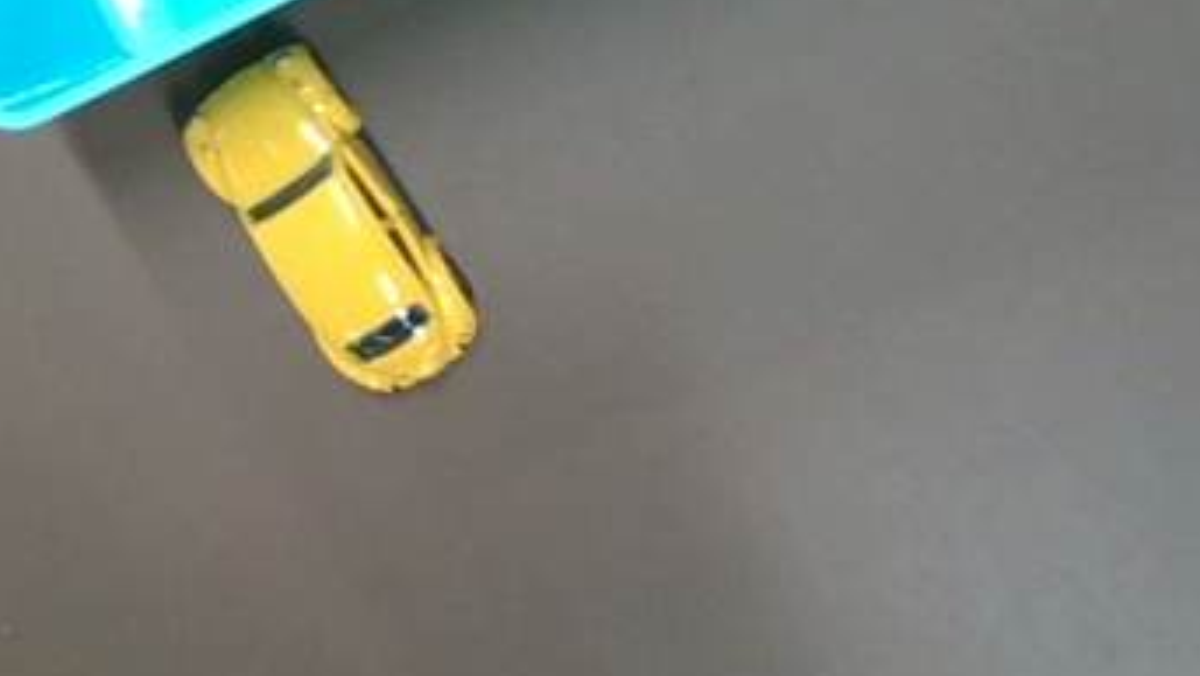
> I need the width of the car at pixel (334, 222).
0.045 meters
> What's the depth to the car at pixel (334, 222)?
0.387 meters
